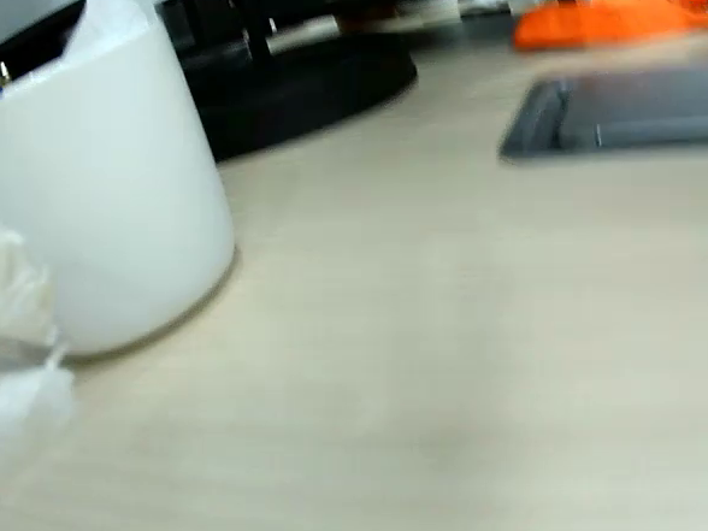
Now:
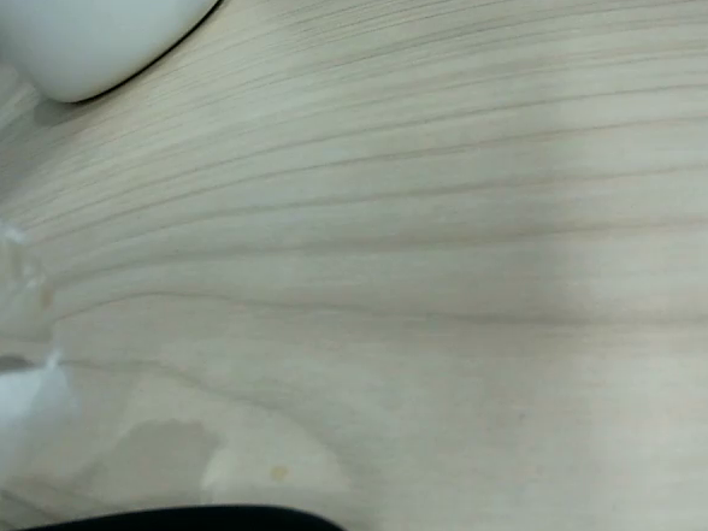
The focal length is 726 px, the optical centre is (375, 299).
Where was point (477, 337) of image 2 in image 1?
out of view
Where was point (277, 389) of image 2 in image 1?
out of view
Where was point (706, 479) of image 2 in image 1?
out of view
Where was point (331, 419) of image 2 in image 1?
out of view
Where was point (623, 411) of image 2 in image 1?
out of view
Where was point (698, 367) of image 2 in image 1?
out of view
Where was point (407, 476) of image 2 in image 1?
out of view
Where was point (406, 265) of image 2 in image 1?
out of view
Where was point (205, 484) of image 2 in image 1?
out of view
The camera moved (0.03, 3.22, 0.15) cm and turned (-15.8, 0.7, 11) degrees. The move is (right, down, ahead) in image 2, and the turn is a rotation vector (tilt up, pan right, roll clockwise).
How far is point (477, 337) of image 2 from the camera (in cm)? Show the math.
Match in image 1: out of view, so can't triangulate
Estimated depth ≈ 9.2 cm
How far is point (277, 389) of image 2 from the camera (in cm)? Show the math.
Match in image 1: out of view, so can't triangulate
Estimated depth ≈ 10.6 cm
